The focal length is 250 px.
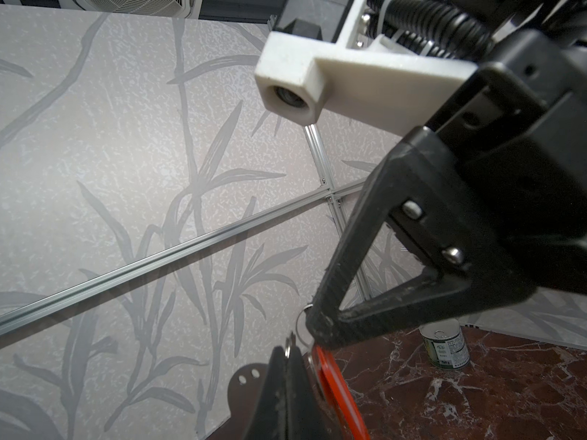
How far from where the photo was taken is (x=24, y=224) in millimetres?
463

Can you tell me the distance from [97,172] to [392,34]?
0.64 meters

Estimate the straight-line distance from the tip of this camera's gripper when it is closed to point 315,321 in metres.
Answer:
0.02

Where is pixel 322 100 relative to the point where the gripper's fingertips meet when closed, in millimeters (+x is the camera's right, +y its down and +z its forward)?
(16, -103, 23)

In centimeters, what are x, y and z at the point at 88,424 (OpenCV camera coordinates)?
(-40.1, 37.5, 47.5)

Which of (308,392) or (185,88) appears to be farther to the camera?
(185,88)

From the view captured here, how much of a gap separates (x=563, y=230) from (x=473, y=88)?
0.05 m

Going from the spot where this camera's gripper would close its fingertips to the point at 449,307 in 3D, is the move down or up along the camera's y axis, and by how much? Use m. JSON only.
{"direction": "up", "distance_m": 0.020}

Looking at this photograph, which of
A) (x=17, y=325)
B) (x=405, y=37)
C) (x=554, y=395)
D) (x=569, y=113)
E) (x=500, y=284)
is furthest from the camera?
(x=17, y=325)

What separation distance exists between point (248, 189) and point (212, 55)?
1.234ft

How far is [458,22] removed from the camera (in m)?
0.09

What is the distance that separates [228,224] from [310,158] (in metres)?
0.37

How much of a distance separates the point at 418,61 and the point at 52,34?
77.6 centimetres

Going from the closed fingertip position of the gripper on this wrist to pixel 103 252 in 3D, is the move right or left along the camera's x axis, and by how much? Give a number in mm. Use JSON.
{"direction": "left", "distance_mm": 408}

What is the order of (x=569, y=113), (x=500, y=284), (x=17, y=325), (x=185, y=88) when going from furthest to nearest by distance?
(x=185, y=88), (x=17, y=325), (x=500, y=284), (x=569, y=113)

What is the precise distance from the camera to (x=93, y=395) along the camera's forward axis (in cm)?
48.4

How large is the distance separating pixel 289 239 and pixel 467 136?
0.70 metres

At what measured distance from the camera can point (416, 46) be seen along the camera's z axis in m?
0.11

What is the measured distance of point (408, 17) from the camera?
10.1cm

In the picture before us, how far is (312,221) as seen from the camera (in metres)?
0.83

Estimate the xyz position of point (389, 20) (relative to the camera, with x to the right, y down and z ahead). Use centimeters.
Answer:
(4.3, -8.4, 11.1)

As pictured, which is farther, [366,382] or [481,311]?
[366,382]

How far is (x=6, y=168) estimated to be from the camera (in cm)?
45.9

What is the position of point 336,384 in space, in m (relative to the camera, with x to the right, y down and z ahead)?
(0.018, 0.064, 0.104)

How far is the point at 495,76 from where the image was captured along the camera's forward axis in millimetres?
67

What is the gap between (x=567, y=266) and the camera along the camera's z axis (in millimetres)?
71
